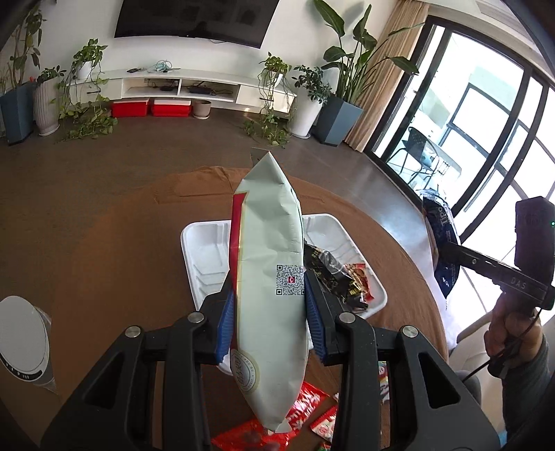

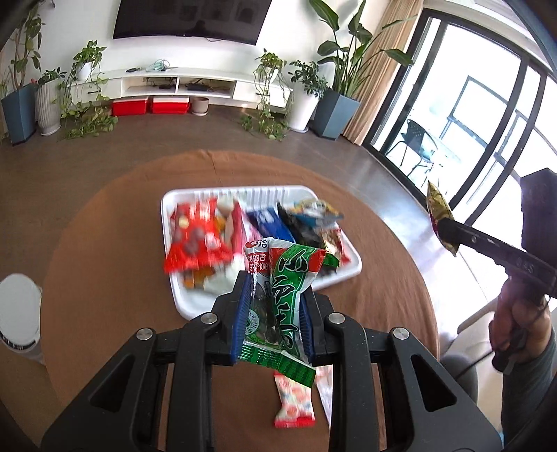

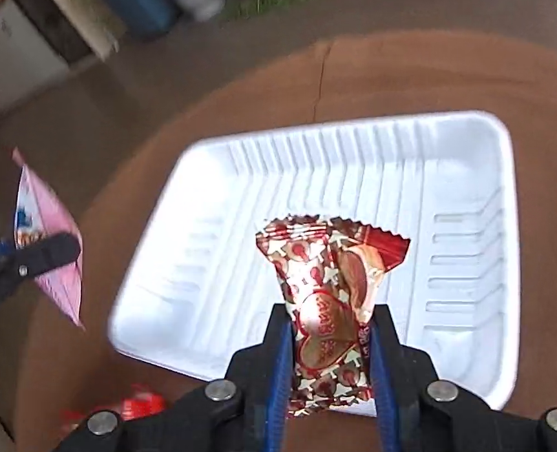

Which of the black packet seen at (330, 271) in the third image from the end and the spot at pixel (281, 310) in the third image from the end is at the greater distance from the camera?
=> The black packet seen at (330, 271) in the third image from the end
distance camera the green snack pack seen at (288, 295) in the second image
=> 10.4 centimetres
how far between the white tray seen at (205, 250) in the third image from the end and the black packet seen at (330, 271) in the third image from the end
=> 20.0 centimetres
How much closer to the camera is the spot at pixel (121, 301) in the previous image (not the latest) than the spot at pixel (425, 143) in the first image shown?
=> 191.1 centimetres
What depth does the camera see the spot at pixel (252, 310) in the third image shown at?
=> 26.1 centimetres
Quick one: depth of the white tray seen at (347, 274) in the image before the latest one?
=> 31.3 centimetres
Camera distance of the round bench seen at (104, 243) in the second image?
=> 24.2 centimetres
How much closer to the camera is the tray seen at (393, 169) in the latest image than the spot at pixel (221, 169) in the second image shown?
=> 17.9 centimetres
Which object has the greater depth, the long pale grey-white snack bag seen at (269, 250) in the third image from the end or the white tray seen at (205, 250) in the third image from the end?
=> The white tray
